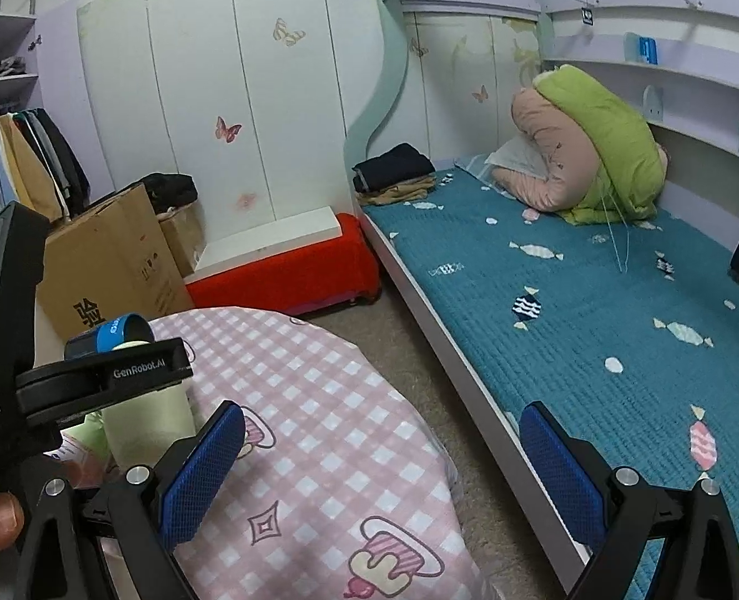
Q: depth of the point at (337, 80)
1. 2.71 m 2. 1.29 m
A: 2
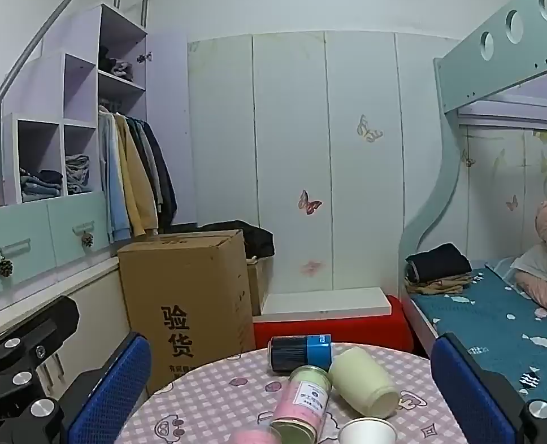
Q: depth of the point at (259, 300)
1. 1.10 m 2. 1.63 m
A: 2
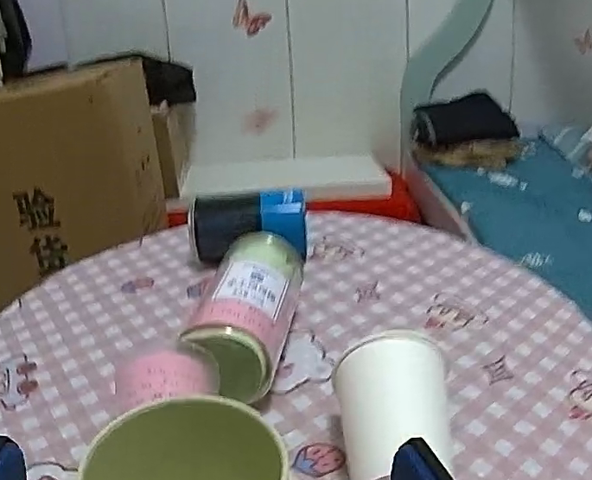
Q: depth of the point at (36, 466)
1. 0.58 m 2. 0.29 m 3. 2.24 m 4. 1.14 m
A: 2
